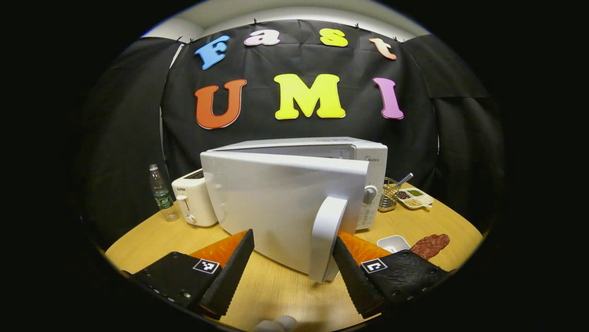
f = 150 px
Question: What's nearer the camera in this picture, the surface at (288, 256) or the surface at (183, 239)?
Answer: the surface at (288, 256)

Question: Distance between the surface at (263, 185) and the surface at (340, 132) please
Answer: about 605mm

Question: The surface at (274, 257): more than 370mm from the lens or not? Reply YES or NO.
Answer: NO

